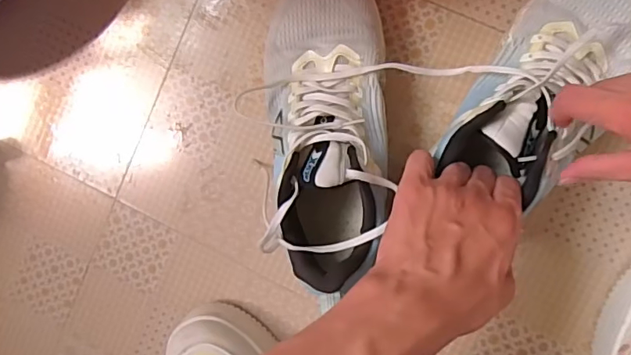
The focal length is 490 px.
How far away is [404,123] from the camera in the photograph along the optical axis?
44.3 centimetres

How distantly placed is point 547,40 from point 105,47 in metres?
0.40

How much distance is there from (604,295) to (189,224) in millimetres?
383

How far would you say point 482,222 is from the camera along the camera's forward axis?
0.32 meters

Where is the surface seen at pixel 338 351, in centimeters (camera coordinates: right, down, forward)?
(1.2, 8.8, 25.7)

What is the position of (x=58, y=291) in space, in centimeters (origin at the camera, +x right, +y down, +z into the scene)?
(-26.4, 11.5, 52.4)

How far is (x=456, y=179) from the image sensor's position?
1.115 feet

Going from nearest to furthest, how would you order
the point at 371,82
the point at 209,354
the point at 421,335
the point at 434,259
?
the point at 421,335
the point at 434,259
the point at 371,82
the point at 209,354

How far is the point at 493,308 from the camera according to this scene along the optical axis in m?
0.30

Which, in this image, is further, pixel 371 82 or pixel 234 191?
pixel 234 191

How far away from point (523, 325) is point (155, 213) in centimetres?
36.1

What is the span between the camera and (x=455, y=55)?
42.9cm

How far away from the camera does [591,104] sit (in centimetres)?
28.0

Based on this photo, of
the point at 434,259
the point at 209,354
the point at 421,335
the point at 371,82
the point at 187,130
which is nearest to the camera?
the point at 421,335

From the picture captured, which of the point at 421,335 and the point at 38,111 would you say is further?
the point at 38,111

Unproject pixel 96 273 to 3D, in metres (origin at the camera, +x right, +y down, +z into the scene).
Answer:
(-0.223, 0.096, 0.517)

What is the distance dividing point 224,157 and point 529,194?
0.28 m

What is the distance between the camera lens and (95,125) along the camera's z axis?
19.50 inches

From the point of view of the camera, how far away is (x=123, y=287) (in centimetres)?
50.9

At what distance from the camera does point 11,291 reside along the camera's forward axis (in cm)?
53.6

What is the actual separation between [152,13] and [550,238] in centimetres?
42.5

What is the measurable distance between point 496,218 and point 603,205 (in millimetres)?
166

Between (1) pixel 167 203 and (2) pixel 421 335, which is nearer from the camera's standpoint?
(2) pixel 421 335
